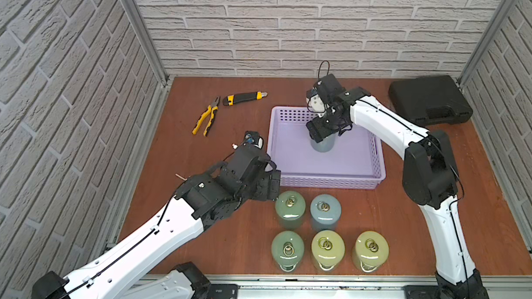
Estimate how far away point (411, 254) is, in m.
0.835
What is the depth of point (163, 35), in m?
1.116
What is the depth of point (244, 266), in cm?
81.0
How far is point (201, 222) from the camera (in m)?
0.500
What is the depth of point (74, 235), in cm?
78.7
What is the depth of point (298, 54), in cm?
118.8
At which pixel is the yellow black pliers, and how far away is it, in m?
(210, 110), 1.104 m
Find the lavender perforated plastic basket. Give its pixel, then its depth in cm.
(358, 158), 100.6 cm
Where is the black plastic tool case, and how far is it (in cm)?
(436, 99), 110.0 cm
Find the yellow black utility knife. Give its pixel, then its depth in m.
(227, 100), 1.138 m
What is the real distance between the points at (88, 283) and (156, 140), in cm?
68.2
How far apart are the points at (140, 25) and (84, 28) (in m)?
0.259
